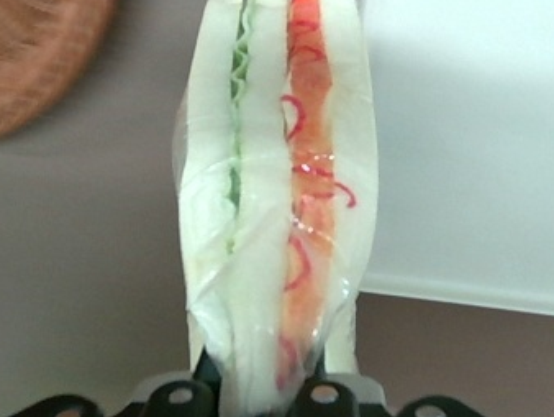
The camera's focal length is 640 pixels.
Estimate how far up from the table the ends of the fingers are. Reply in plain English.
The fingertips are 28.3 centimeters off the table.
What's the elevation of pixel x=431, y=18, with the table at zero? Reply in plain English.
Relative to the table, the height of pixel x=431, y=18 is 0.0 centimeters.
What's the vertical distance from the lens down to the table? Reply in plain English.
The camera is 42.0 centimeters above the table.
